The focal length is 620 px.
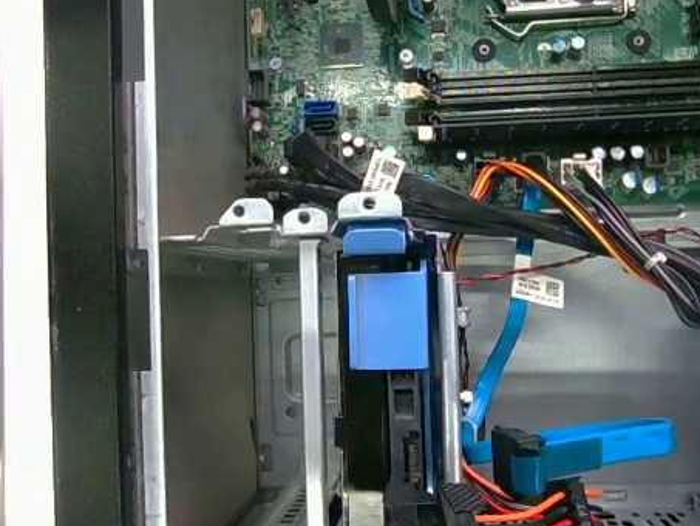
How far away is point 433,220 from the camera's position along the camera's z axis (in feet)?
0.803

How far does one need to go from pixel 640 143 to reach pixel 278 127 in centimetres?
18.0

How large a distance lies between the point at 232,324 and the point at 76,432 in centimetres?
13.4

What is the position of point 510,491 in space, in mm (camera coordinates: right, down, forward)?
(49, 69, 181)

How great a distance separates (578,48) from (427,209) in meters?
0.129

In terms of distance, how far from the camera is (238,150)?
298 millimetres

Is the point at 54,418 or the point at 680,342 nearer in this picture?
the point at 54,418

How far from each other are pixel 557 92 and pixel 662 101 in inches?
1.98

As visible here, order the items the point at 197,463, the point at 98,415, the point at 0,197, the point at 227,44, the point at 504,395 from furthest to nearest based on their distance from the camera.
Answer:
1. the point at 0,197
2. the point at 504,395
3. the point at 227,44
4. the point at 197,463
5. the point at 98,415

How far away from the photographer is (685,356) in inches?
11.91

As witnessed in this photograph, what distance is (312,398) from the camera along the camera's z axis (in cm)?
17.2

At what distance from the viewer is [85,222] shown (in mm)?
163

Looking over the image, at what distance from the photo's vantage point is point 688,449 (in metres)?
0.300

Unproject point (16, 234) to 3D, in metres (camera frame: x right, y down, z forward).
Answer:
(-0.192, -0.016, 0.364)

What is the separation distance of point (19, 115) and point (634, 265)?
34.2cm

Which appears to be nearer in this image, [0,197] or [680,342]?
[680,342]

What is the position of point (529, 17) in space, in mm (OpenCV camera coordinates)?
(90, -122, 302)

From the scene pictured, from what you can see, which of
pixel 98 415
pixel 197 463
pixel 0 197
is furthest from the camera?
pixel 0 197

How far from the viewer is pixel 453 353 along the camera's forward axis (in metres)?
0.176

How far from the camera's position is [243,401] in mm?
300

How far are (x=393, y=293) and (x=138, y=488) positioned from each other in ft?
0.279

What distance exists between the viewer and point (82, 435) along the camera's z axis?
0.527ft
